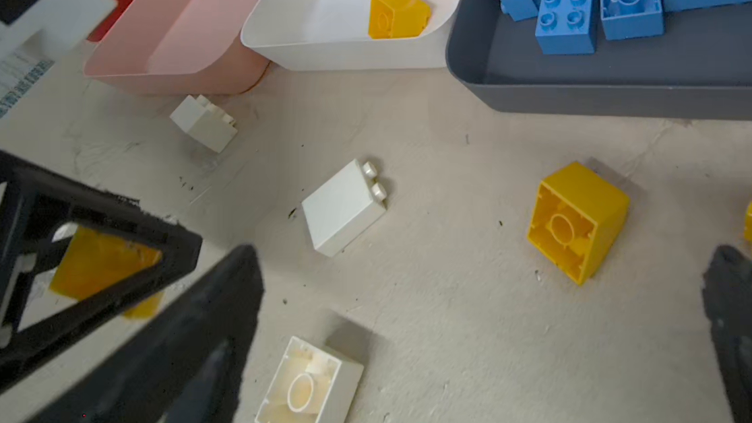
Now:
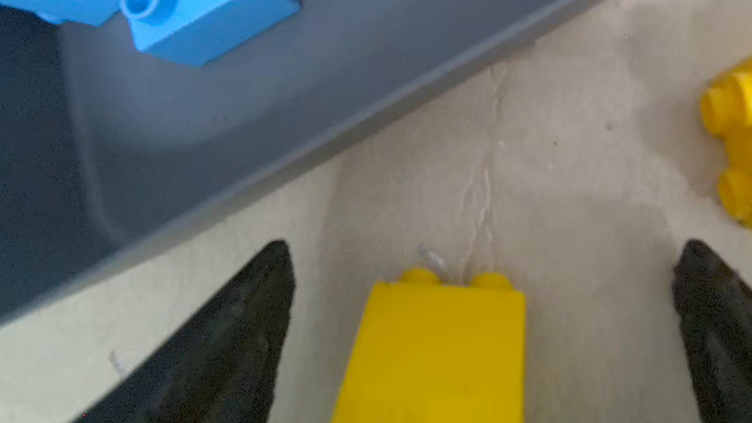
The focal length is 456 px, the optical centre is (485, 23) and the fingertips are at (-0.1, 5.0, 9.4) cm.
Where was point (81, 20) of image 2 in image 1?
[511, 15]
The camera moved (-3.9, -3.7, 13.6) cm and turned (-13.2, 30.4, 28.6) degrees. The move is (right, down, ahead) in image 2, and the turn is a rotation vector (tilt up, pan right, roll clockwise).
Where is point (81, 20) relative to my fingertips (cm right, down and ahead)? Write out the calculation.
Match in image 1: (511, 15)
Lens distortion: small
With the camera's turn undone = (511, 15) rotated by (13.2, -30.4, -28.6) degrees = (220, -44)
Disparity in x = 220 - 81 = 139 px
Pixels from centre = 220 - 485 = -265 px
Depth = (focal length * move right - pixels from centre * move ahead) / disparity = (456 * (-3.9) - (-265) * 13.6) / 139 = (-1778.4 - (-3604)) / 139 = 1825.6 / 139 = 13.1 cm
Right of the camera = (x - centre x) * depth / focal length = (81 - 485) * 13.1 / 456 = -11.6 cm
Down from the camera = (y - centre y) * depth / focal length = (20 - 23) * 13.1 / 456 = -0.1 cm
Offset = (right, down, depth) - fingertips = (-11.6, -0.1, 13.1) - (-0.1, 5.0, 9.4) = (-11.5, -5.1, 3.7) cm
Between the fingers? no
